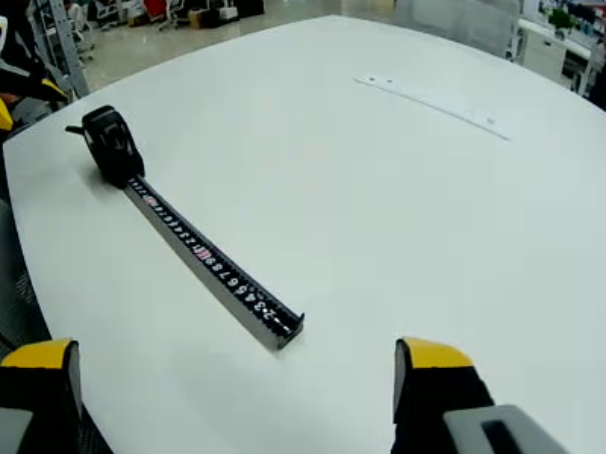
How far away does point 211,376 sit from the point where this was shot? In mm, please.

196 mm

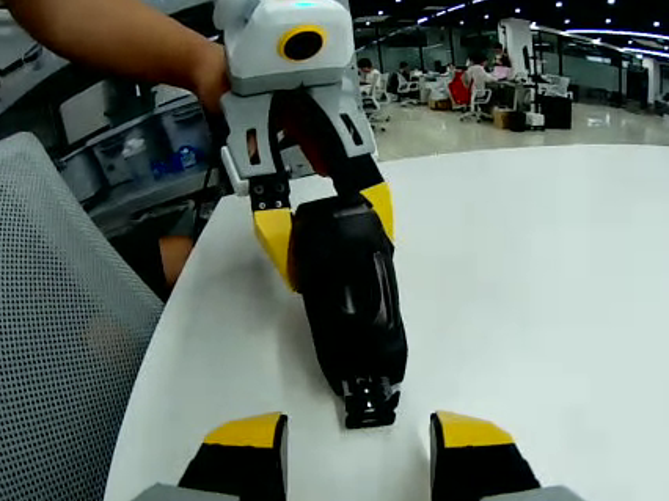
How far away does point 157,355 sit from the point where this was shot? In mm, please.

208 mm

